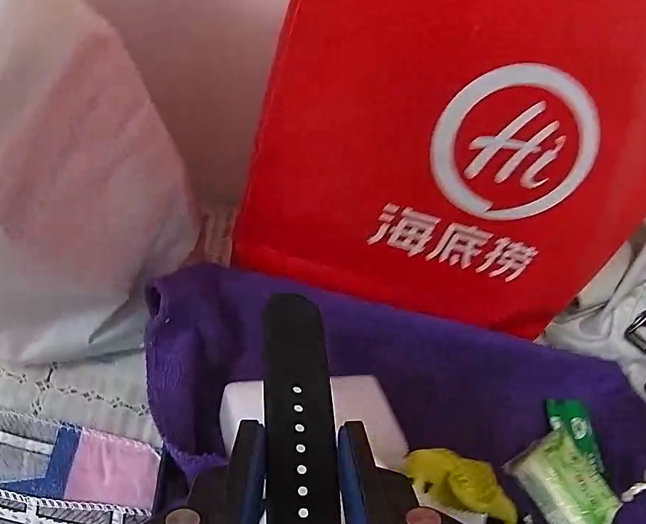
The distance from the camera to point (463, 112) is 179 millimeters.
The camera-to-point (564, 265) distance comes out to 244 millimeters.
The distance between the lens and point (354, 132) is 189 millimeters.
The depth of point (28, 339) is 170 millimeters.
